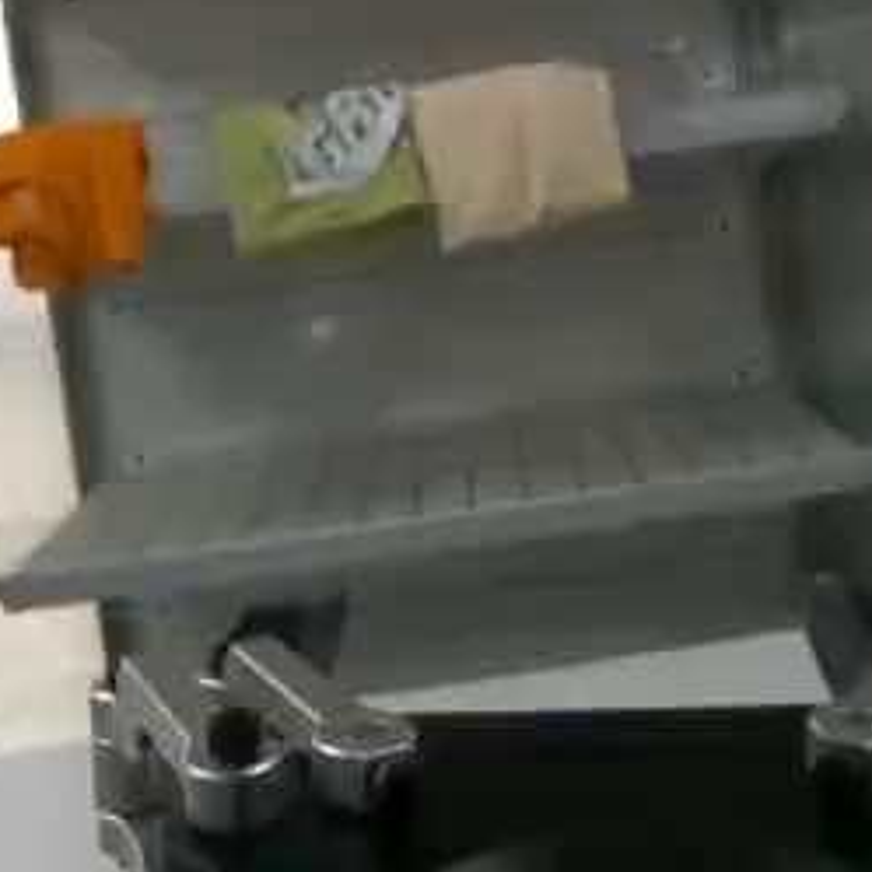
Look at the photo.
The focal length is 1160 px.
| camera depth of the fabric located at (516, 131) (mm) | 1116 |
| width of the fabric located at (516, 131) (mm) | 189 |
